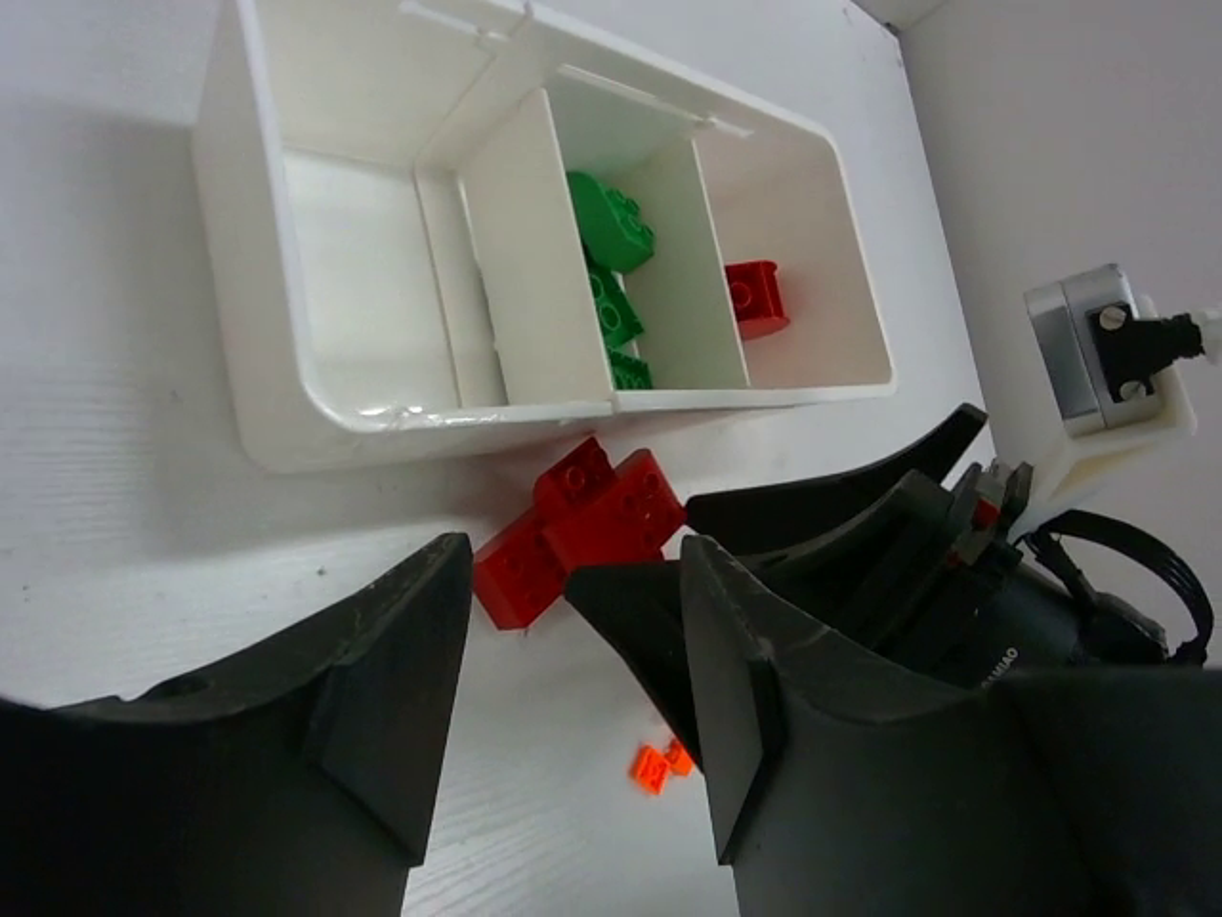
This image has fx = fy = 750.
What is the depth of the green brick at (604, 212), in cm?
33.7
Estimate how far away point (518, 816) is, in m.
0.285
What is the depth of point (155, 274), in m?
0.239
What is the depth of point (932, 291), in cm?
67.1
